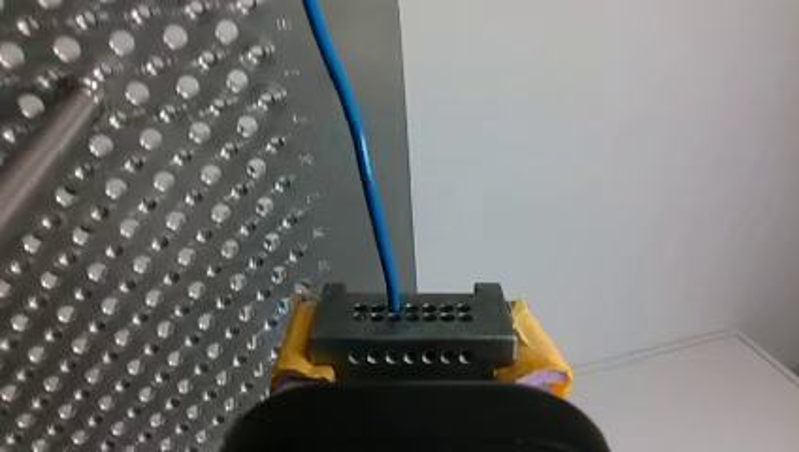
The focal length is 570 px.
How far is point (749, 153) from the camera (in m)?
1.208
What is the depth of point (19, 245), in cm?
25.1
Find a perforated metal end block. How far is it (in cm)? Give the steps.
Pixel: (447, 339)
Opposite edges: (311, 332), (513, 332)
Span in the image = 513 - 311 = 202 px
Real span ≈ 4.0 cm
Distance = focal length × real span / span in the image = 570 × 4.0 / 202 = 11.3 cm
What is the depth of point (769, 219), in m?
1.313
